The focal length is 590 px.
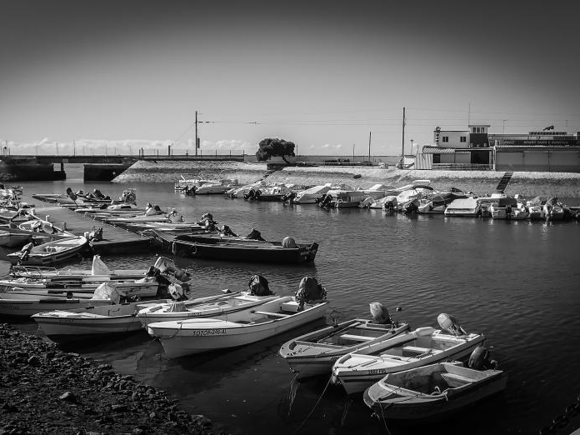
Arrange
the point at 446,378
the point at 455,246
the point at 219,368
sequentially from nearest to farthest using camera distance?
1. the point at 446,378
2. the point at 219,368
3. the point at 455,246

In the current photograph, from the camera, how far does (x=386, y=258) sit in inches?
1543

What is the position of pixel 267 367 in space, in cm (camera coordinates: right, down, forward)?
(-71, 479, 1902)

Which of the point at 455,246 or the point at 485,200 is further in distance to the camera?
the point at 485,200

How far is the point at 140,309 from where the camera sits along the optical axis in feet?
72.6

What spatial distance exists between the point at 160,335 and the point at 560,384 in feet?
40.3

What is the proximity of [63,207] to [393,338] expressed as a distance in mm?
55415

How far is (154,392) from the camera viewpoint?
1648cm

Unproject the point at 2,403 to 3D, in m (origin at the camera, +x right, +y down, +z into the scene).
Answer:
(-6.59, 4.28, 13.39)

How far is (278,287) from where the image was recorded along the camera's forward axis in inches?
1213

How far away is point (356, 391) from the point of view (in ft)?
52.4

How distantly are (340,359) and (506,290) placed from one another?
16962mm

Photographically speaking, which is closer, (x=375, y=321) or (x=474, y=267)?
(x=375, y=321)

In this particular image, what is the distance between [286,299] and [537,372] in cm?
920

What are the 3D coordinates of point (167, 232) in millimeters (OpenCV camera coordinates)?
(-9468, 1126, 45401)

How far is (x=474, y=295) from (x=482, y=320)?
186 inches

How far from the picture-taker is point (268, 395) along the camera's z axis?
16.9 meters

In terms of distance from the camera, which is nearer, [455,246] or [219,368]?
[219,368]

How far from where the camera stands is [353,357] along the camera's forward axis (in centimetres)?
1668

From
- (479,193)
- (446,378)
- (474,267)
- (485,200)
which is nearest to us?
(446,378)

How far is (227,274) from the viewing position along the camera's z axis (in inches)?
1339

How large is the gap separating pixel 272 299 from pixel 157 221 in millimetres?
32264

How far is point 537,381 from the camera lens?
1823 centimetres
